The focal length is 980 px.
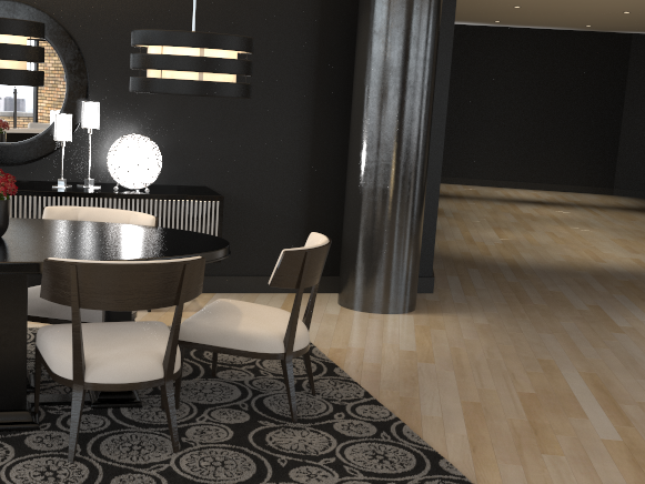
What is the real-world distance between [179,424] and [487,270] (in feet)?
16.5

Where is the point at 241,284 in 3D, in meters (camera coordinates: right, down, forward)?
(-0.59, 0.31, 7.04)

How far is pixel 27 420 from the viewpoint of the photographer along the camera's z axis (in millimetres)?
4005

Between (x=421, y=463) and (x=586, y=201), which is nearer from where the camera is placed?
(x=421, y=463)

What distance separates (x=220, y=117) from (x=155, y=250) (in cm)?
287

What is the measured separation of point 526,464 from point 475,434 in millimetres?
364

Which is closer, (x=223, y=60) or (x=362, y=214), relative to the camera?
(x=223, y=60)

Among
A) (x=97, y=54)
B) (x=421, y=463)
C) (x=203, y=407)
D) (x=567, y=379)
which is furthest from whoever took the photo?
(x=97, y=54)

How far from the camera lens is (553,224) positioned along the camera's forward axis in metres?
12.4

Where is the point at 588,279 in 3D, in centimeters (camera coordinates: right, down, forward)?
(231, 33, 863)

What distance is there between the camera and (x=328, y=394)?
4.77 meters

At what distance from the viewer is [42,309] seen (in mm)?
4564

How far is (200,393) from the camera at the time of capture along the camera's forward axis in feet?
15.2

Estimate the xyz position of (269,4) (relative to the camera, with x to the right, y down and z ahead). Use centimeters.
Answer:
(-37, -163, 680)

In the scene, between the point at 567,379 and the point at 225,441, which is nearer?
the point at 225,441

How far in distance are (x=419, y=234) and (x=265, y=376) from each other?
215 centimetres

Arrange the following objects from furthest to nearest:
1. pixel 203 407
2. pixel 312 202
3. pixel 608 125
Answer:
pixel 608 125 → pixel 312 202 → pixel 203 407

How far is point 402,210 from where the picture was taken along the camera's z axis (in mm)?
6608

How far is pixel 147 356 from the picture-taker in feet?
12.5

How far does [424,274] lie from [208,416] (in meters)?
3.49

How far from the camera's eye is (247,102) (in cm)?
686

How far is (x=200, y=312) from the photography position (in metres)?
4.47

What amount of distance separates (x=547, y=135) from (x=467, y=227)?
6.13m
